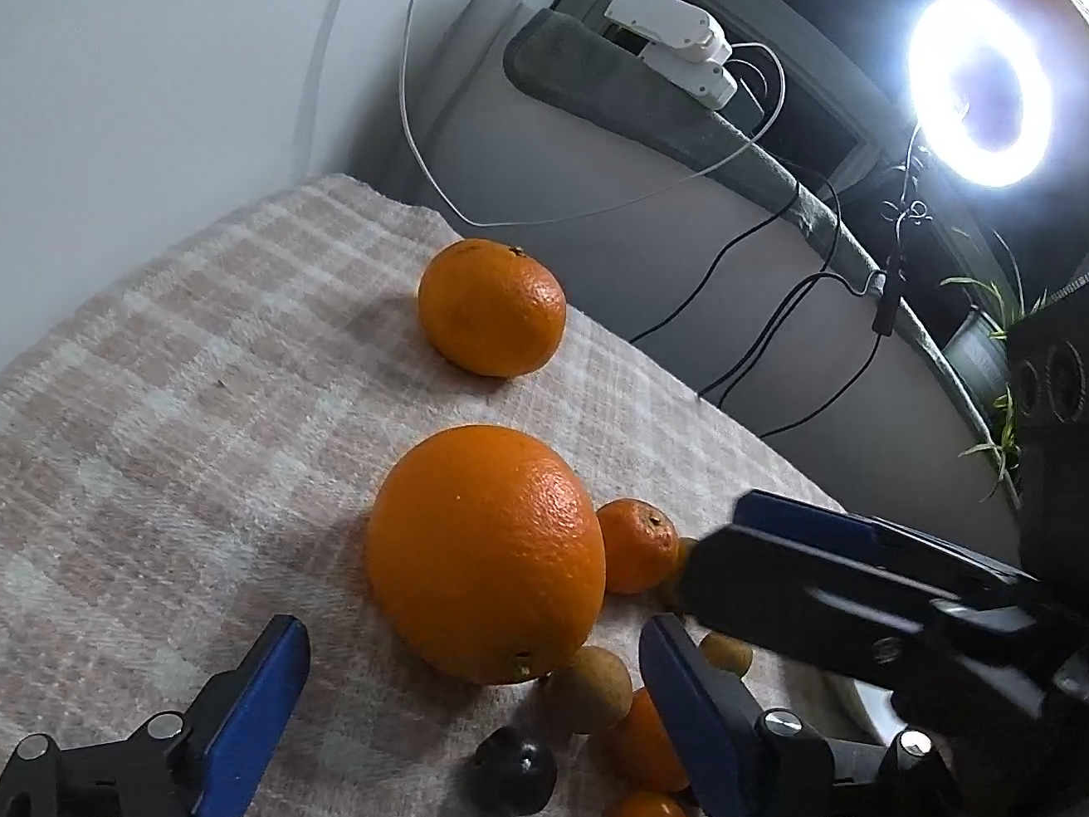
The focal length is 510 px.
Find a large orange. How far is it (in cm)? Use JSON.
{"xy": [484, 534], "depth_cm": 10.9}
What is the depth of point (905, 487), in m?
0.51
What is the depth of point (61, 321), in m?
0.14
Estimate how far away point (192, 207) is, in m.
0.19
